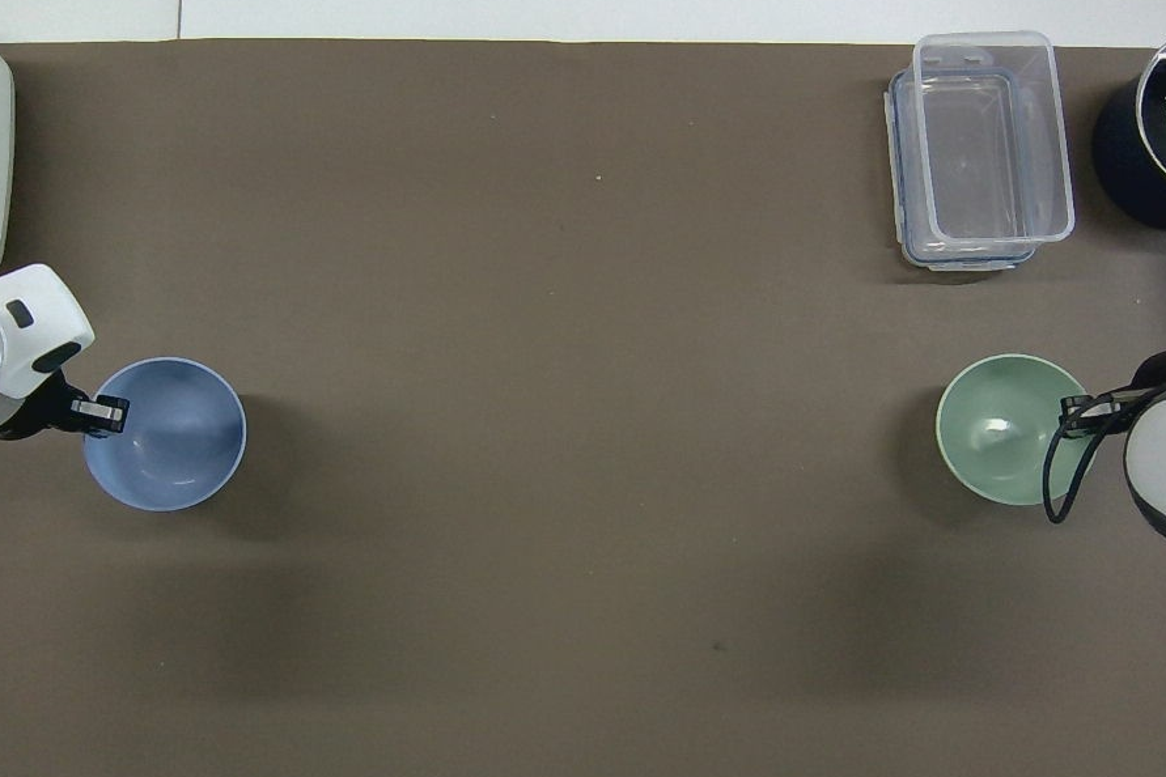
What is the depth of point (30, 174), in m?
0.888
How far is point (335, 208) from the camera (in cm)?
88.6
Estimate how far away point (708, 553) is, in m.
0.845
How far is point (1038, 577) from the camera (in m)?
0.842
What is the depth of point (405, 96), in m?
0.894
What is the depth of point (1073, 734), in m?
0.816
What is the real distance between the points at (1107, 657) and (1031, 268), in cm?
37.5
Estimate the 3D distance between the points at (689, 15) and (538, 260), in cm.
29.8
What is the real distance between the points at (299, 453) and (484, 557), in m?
0.204
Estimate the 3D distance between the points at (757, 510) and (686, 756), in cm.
23.5
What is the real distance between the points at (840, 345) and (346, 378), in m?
0.481
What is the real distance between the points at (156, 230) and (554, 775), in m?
0.645
